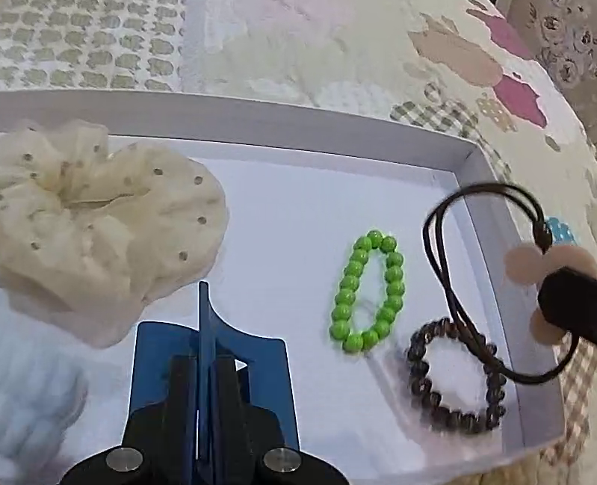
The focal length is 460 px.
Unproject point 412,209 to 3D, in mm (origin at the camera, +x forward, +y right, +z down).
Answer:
(298, 76, -22)

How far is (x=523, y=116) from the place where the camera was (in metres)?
0.428

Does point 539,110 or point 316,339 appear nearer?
point 316,339

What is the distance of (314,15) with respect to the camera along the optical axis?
1.317 feet

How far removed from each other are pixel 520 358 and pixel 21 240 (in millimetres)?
279

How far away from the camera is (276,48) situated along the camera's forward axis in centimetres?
35.3

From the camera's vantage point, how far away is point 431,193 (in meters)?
0.312

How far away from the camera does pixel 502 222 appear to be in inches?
11.35

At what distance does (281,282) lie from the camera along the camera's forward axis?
0.783 ft

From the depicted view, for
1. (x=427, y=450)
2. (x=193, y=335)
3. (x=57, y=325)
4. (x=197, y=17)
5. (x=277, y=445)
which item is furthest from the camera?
(x=197, y=17)

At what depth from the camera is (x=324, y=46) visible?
0.374m

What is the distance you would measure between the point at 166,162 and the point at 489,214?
0.214 meters

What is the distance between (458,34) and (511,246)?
0.320 metres

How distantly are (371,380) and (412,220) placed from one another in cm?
11.2

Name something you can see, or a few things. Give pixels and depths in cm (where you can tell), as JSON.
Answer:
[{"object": "pale clover pendant", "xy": [551, 266], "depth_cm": 13.4}, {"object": "cord necklace", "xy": [468, 273]}]

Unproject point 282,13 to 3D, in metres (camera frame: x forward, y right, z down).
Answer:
(0.388, -0.007, -0.211)

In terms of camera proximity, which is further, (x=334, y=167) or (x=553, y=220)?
(x=553, y=220)

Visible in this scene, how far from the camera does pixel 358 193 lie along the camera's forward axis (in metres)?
0.289
